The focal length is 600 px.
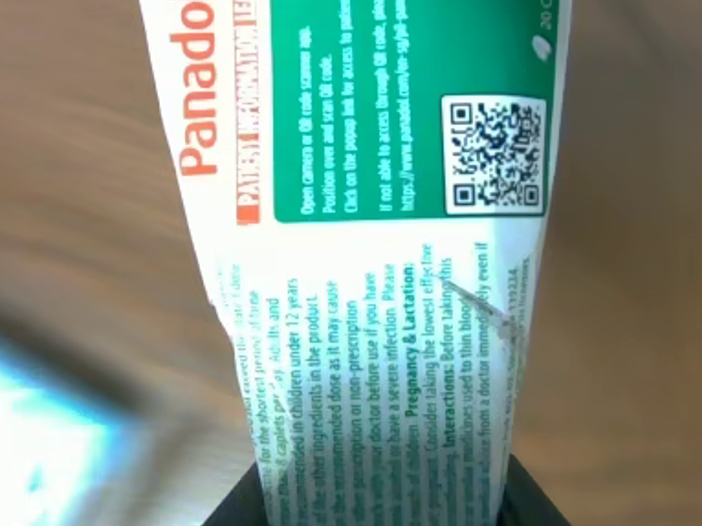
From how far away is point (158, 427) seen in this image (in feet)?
0.893

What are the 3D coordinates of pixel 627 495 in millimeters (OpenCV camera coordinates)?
(126, 106, 259)

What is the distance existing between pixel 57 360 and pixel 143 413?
47 millimetres

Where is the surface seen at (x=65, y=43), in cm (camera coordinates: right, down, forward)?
(-13.8, -10.6, 29.9)

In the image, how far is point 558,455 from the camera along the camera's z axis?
0.862ft

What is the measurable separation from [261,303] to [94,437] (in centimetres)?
23.6

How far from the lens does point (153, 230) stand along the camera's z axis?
28.5 centimetres

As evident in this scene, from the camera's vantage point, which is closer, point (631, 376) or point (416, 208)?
point (416, 208)

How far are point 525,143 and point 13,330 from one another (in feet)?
0.906

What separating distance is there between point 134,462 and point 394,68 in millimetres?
250

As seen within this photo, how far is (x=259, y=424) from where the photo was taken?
0.076 metres

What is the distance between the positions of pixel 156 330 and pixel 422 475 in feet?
0.739

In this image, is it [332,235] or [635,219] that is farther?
[635,219]

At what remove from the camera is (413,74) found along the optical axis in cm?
7.3

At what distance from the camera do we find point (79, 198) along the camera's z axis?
0.946 feet

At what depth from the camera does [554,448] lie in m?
0.263

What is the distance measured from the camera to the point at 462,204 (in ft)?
0.241

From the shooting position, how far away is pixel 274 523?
7.6cm

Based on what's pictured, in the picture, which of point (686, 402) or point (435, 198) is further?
point (686, 402)

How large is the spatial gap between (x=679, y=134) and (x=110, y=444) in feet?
0.998

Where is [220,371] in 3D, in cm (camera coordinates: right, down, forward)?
(-5.9, 5.0, 27.5)
